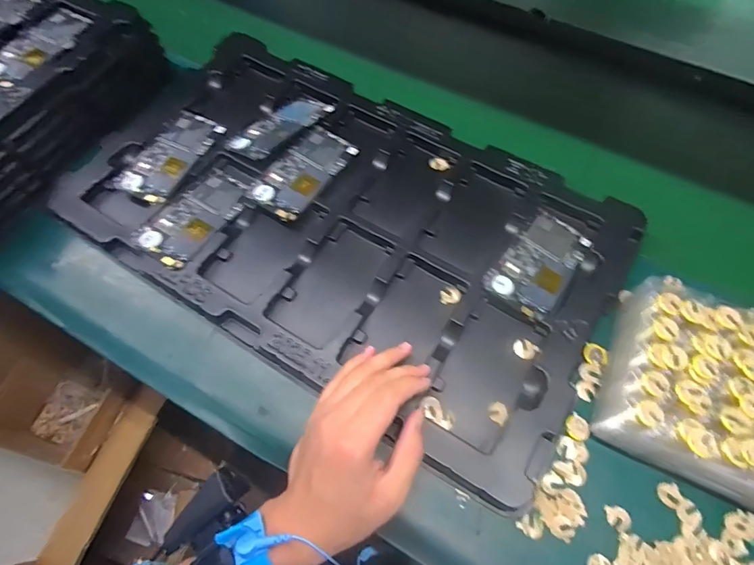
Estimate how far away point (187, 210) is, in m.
0.45
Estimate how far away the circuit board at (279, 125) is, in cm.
50.1
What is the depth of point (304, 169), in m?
0.47
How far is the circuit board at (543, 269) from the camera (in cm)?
43.0
